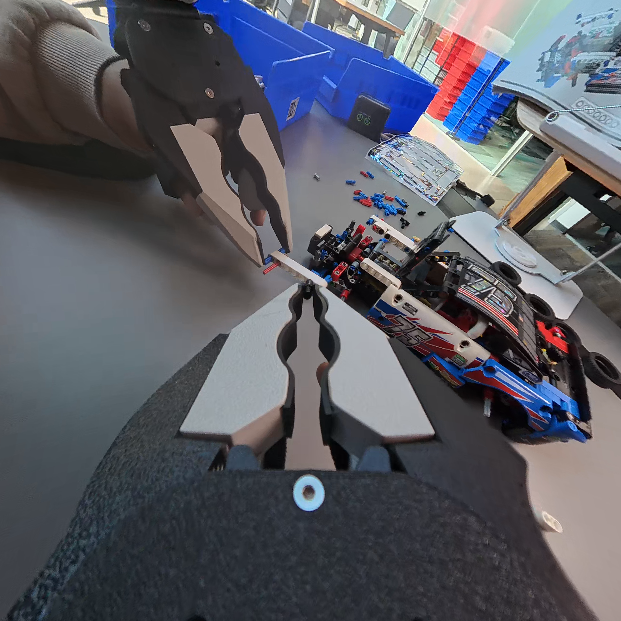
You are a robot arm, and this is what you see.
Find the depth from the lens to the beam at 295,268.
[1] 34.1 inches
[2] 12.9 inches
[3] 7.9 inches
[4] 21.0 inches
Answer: [3]
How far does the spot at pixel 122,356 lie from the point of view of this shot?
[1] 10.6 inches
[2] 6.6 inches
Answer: [2]
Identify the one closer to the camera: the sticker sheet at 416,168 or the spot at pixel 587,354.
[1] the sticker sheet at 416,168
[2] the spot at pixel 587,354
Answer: [2]
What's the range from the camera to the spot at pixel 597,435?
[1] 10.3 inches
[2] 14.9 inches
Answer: [1]
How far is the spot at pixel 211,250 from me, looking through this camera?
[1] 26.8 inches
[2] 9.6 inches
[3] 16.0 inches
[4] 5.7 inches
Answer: [2]
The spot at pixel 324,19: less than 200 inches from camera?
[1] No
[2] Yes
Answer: [2]
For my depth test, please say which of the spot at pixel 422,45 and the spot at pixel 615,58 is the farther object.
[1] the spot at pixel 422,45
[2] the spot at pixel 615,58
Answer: [1]
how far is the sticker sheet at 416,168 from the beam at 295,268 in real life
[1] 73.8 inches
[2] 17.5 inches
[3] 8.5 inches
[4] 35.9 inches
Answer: [2]
